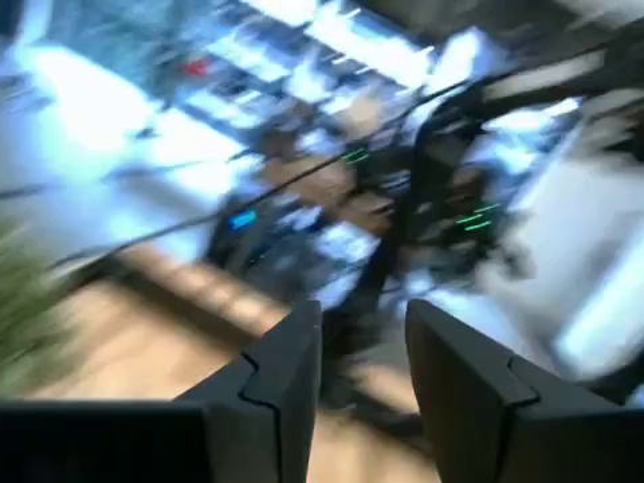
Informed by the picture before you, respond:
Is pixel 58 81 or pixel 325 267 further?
pixel 58 81

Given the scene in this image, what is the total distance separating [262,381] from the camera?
65 mm

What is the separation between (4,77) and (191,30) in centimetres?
170.2

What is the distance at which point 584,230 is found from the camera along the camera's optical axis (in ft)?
14.075

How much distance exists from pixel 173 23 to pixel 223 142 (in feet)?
4.160

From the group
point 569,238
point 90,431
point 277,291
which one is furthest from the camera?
point 569,238

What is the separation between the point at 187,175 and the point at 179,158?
13.76 inches

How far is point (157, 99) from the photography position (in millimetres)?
4517

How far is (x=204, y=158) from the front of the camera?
4491 millimetres

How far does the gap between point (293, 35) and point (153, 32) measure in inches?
56.25

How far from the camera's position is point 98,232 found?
8.046 ft

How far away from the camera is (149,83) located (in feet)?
14.766

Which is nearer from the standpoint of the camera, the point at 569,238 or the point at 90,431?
the point at 90,431

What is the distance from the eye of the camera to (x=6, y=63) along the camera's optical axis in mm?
3992

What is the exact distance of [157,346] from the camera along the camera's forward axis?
59.0 centimetres

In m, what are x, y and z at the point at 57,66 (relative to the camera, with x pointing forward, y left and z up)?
(4.469, 2.722, 1.798)

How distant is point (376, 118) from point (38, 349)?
2555mm

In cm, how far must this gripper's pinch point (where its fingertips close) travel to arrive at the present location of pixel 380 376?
69.8

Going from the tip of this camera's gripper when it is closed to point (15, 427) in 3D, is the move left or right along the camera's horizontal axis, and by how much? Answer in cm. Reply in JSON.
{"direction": "left", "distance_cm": 3.6}

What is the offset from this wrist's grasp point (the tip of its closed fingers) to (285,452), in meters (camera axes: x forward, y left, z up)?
(-0.048, 0.017, -0.010)

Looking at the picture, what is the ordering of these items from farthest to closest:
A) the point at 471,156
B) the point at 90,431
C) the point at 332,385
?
the point at 332,385 > the point at 471,156 > the point at 90,431

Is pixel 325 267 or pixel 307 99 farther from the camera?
pixel 307 99

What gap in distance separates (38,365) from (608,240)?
5.005 m

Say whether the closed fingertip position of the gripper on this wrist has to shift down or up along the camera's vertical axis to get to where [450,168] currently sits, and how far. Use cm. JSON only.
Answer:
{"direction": "up", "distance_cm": 11.3}

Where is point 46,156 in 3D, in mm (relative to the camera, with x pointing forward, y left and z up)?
(2969, 1881, 581)

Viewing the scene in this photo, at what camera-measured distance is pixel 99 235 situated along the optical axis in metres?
2.432

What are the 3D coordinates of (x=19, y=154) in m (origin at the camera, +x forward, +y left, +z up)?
(2.814, 1.958, 0.560)
